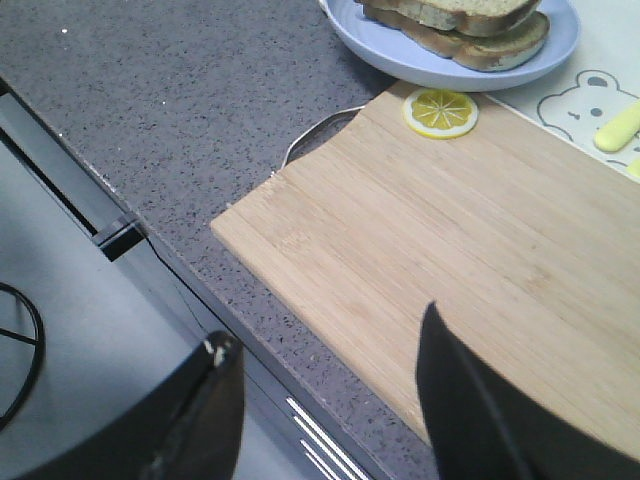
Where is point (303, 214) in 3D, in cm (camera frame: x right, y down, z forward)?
(-0.9, -1.0, 34.8)

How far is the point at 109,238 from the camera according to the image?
0.414m

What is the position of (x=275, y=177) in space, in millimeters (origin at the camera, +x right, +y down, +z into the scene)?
(-31, -38, 366)

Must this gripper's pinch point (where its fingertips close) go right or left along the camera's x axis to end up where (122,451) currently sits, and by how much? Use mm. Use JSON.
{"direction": "left", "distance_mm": 30}

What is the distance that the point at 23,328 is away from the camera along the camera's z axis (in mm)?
1155

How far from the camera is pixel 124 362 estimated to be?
110.3 cm

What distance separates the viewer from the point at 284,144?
0.407 metres

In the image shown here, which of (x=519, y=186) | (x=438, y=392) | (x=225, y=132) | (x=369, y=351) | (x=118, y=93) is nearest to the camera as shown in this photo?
(x=438, y=392)

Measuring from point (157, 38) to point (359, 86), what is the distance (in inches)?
8.19

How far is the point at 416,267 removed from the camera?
32.2cm

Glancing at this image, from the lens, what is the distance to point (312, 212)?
0.349 metres

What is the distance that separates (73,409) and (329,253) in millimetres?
969

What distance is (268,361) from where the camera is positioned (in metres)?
0.330

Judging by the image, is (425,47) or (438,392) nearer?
(438,392)

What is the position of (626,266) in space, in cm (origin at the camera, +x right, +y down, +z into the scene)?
(19.8, 2.4, 31.8)

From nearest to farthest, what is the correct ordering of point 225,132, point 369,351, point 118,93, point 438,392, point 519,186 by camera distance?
point 438,392
point 369,351
point 519,186
point 225,132
point 118,93

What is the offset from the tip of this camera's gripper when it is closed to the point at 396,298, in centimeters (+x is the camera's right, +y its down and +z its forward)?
(4.7, 1.2, 19.4)

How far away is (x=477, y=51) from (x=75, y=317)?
109.1cm

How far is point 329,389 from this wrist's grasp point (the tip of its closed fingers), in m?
0.192

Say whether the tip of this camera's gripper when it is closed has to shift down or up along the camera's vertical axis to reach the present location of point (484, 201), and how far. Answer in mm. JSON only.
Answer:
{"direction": "up", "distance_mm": 51}

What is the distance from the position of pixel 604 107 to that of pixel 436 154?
0.161 meters

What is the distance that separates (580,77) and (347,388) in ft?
1.122

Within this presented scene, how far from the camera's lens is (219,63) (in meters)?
0.464

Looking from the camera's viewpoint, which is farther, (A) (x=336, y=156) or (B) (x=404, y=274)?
(A) (x=336, y=156)

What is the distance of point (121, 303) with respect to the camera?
1180 millimetres

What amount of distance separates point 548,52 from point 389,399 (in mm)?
326

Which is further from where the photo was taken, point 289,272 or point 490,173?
point 490,173
